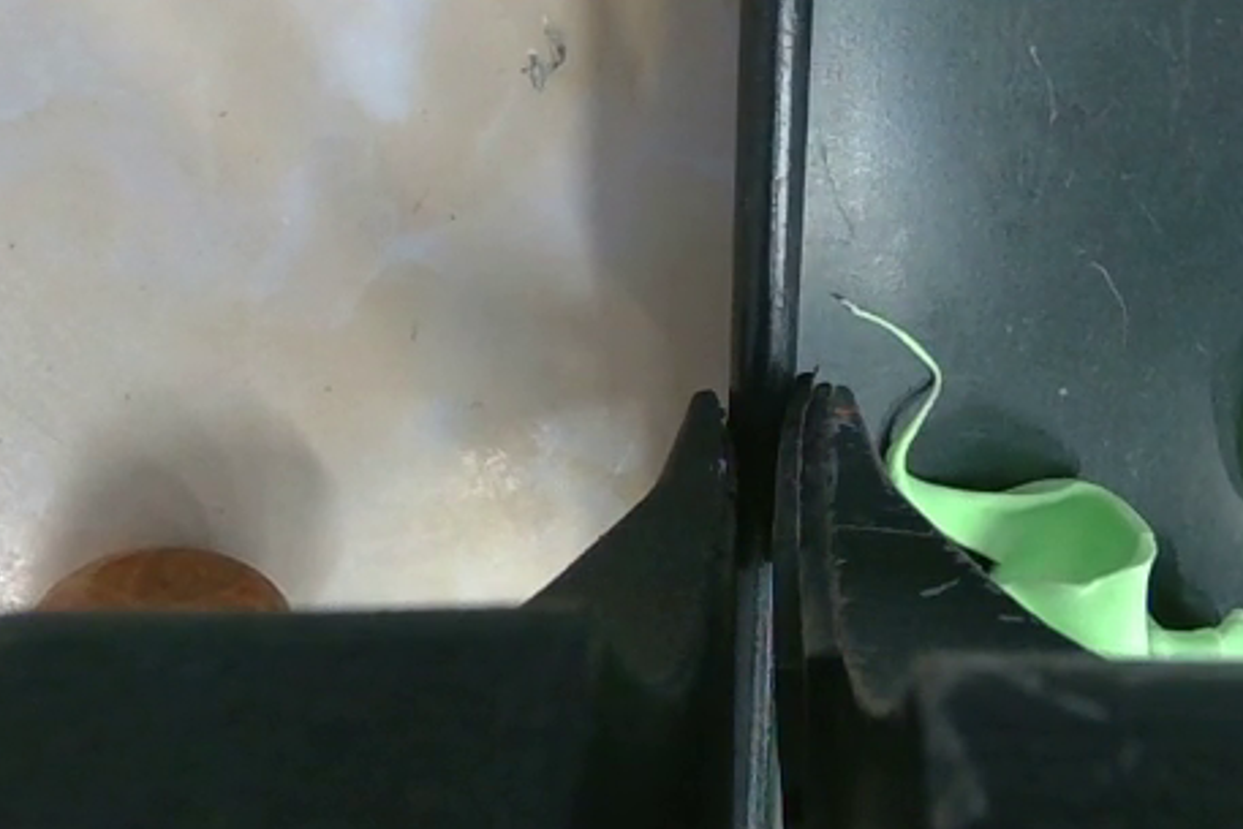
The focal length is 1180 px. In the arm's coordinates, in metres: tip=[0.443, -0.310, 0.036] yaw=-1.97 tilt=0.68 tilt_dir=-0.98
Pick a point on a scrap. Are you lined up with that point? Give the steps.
Scrap: pixel (1040, 544)
Where the gripper would land if lowered vertically: (737, 374)
Error right in the image ≈ 0.047 m
Error up in the image ≈ -0.033 m
Image right, in the arm's axes = (cos(yaw), sin(yaw)) = (cos(-1.97), sin(-1.97)) = (-0.389, -0.921)
Image up, in the arm's axes = (-sin(yaw), cos(yaw)) = (0.921, -0.389)
Move = error right × image right + error up × image up = 0.047 × (-0.389, -0.921) + (-0.033) × (0.921, -0.389) = (-0.049, -0.030) m
New position = tip + move = (0.443, -0.310) + (-0.049, -0.030) = (0.394, -0.340) m
Distance to move = √((-0.049)² + (-0.030)²) = 0.057 m
Lined up (within 0.02 m)? 0.057 ≥ 0.02, so no
